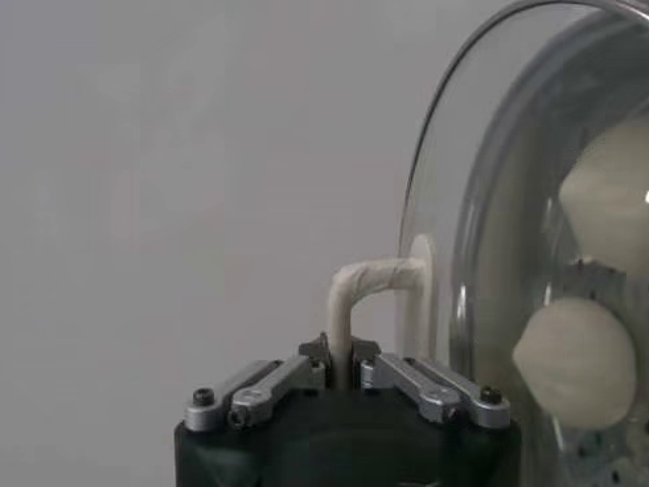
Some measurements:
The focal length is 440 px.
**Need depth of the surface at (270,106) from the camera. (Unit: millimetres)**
471 millimetres

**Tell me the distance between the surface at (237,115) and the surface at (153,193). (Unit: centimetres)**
12.2 centimetres

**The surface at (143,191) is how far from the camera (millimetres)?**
454 millimetres

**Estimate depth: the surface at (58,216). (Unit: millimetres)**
443 millimetres

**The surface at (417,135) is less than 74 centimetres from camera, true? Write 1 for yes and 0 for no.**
1

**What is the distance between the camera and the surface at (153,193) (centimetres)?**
45.5 centimetres

